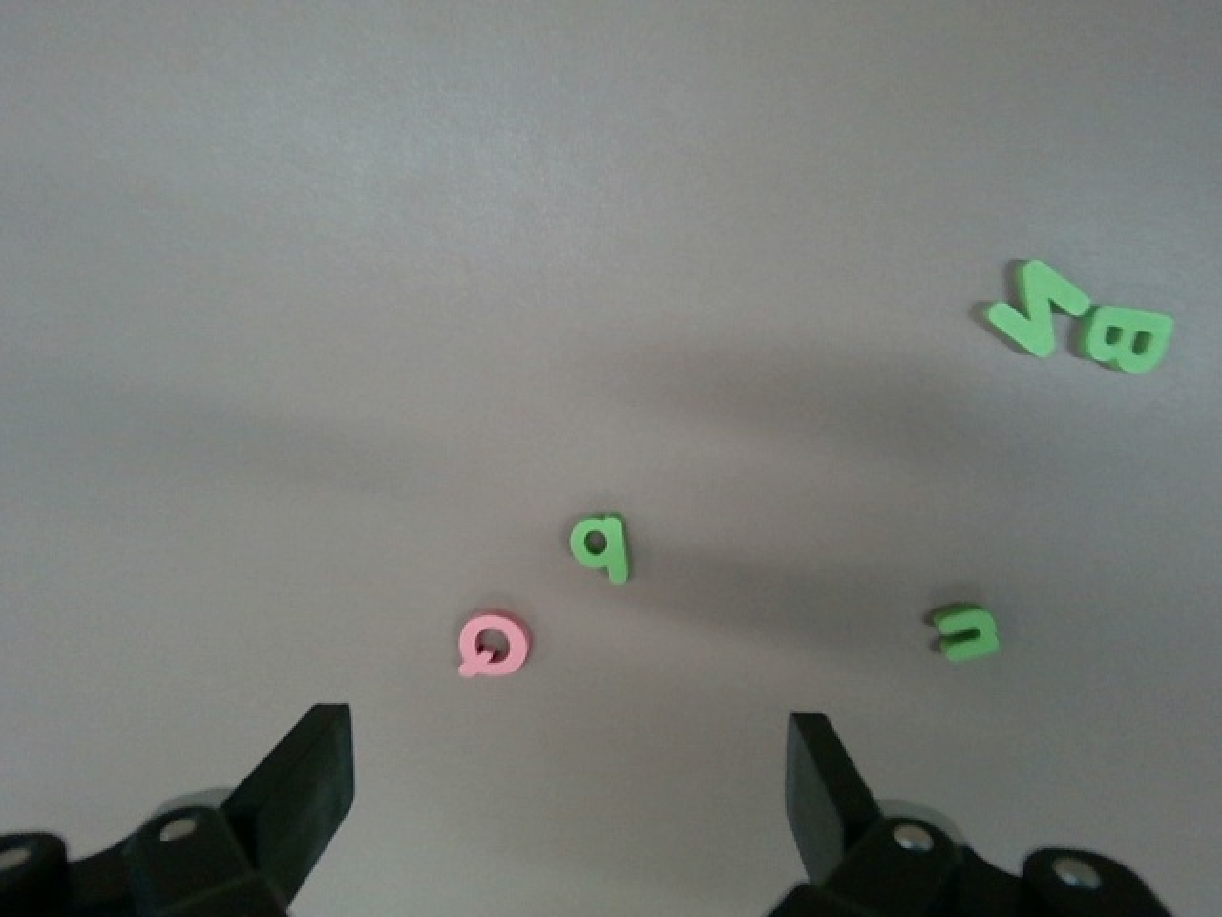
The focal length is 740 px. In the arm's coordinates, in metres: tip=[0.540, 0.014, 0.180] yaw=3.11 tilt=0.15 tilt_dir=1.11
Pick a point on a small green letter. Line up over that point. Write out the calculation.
Small green letter: at (596, 543)
Spot straight below the gripper: (618, 517)
Error right in the image ≈ -0.011 m
Error up in the image ≈ -0.015 m
Image right, in the arm's axes = (cos(yaw), sin(yaw)) = (cos(3.11), sin(3.11)) = (-1.000, 0.032)
Image up, in the arm's axes = (-sin(yaw), cos(yaw)) = (-0.032, -1.000)
Move = error right × image right + error up × image up = -0.011 × (-1.000, 0.032) + (-0.015) × (-0.032, -1.000) = (0.011, 0.015) m
Target = tip + move = (0.540, 0.014) + (0.011, 0.015) = (0.551, 0.029) m
Distance to move = √(0.011² + 0.015²) = 0.019 m
Lined up before the move (within 0.02 m)? 0.019 < 0.02, so yes
